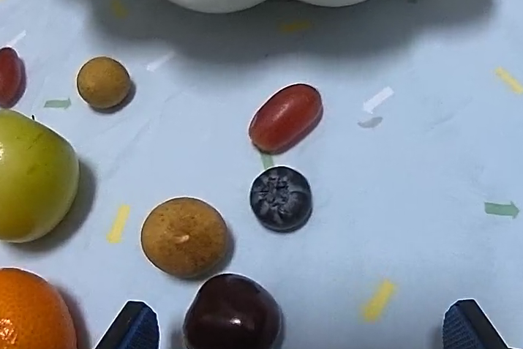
**Someone wants to drag the blueberry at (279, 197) to the cloth at (490, 151). Do they drag it right or left in the picture?
Options: left | right**
right

**Does the blueberry have a width above 0.04 meters?
Options: No | Yes**
No

